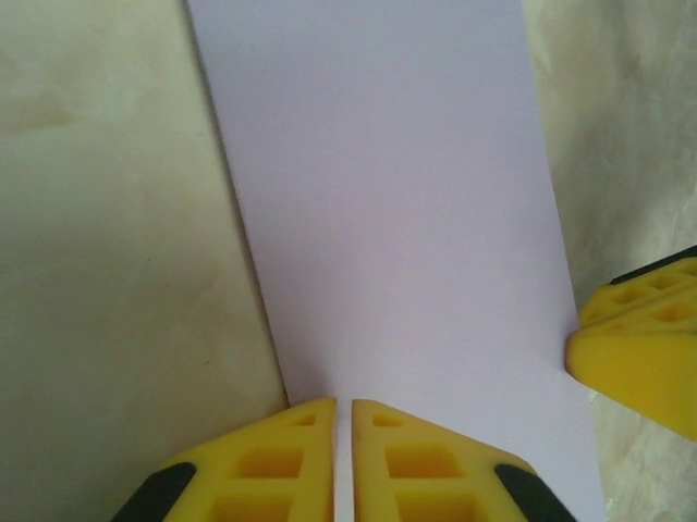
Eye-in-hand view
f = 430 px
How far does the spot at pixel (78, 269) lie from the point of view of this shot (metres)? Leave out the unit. 0.067
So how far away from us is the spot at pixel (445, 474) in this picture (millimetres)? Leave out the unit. 70
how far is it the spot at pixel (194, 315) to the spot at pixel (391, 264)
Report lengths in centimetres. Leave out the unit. 5.1
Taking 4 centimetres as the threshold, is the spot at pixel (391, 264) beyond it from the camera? yep
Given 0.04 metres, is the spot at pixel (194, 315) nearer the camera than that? nope
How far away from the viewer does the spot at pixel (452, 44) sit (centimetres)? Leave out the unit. 11.7
